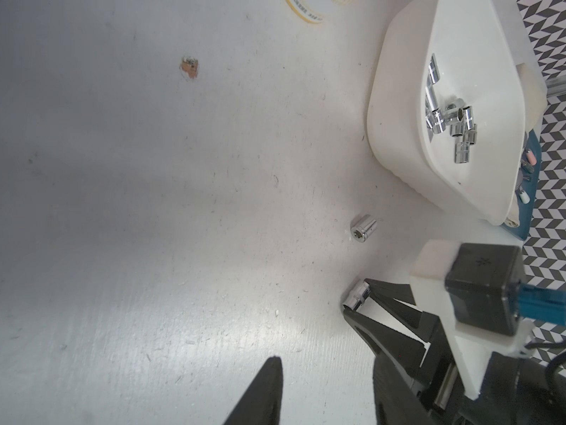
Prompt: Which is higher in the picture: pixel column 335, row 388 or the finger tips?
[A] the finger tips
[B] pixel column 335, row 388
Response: [A] the finger tips

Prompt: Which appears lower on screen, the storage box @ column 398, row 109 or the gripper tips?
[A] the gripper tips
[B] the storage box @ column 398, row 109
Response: [A] the gripper tips

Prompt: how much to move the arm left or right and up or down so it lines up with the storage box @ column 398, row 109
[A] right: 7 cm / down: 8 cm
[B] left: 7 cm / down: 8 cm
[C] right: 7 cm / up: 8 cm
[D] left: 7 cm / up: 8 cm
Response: [C] right: 7 cm / up: 8 cm

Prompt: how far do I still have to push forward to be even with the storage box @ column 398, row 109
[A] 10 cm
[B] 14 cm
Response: [B] 14 cm

